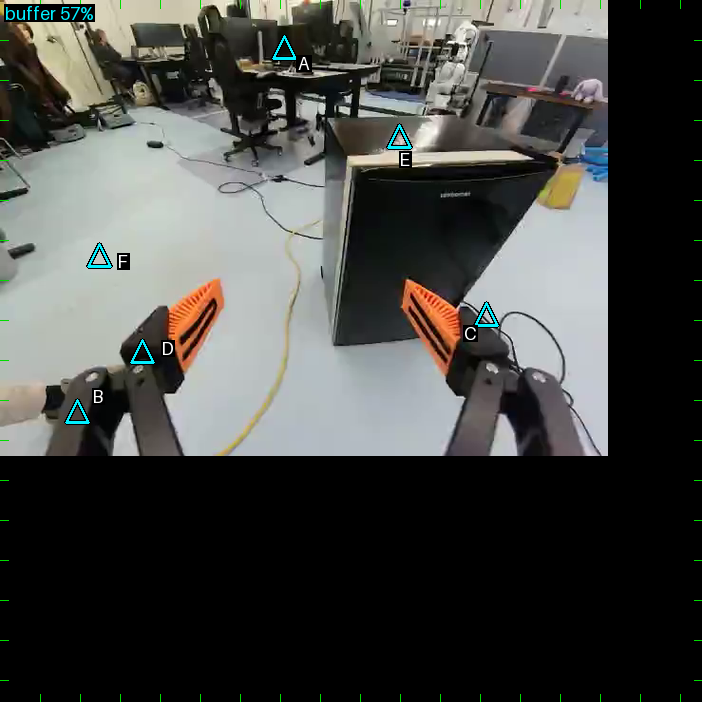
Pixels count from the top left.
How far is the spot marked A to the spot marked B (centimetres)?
266.5

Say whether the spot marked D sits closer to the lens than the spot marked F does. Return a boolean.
true

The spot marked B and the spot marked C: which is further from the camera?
spot marked C

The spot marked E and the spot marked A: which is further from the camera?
spot marked A

